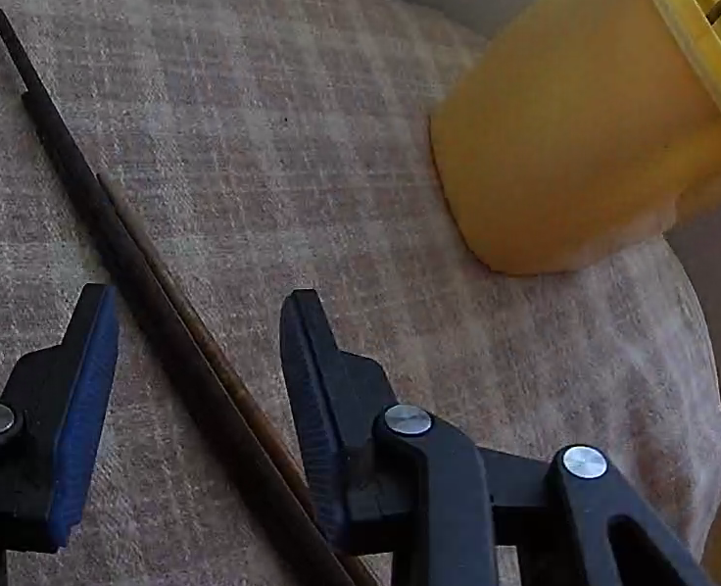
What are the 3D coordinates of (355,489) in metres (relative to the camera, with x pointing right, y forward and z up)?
(0.000, 0.079, -0.026)

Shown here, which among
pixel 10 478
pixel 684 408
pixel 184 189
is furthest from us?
pixel 684 408

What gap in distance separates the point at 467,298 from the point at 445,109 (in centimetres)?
8.6

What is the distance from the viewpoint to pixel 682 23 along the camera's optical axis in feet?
0.520

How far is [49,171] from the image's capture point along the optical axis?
0.155 m

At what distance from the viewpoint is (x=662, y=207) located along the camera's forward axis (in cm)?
21.5

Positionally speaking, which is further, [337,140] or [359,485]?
[337,140]

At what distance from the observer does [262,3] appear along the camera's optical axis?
0.236 metres

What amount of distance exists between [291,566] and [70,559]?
6.4 cm

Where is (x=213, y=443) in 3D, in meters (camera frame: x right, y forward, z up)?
(-0.039, 0.164, -0.043)

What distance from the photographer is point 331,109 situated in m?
0.240

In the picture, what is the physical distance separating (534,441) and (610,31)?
6.50 inches

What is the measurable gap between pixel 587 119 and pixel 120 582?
20.4 cm

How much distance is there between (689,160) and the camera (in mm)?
184

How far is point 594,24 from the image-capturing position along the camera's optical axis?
189 mm

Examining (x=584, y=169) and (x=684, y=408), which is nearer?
(x=584, y=169)

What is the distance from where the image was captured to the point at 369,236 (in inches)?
9.02

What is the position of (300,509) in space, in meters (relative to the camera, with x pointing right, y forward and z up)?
(-0.014, 0.165, -0.062)

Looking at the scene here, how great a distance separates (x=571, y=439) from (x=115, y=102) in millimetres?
244

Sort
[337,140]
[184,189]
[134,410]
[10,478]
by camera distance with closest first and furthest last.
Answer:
1. [10,478]
2. [134,410]
3. [184,189]
4. [337,140]

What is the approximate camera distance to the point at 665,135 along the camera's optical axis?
0.595 ft

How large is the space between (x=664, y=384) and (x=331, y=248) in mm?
240

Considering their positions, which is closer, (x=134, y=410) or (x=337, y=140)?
(x=134, y=410)
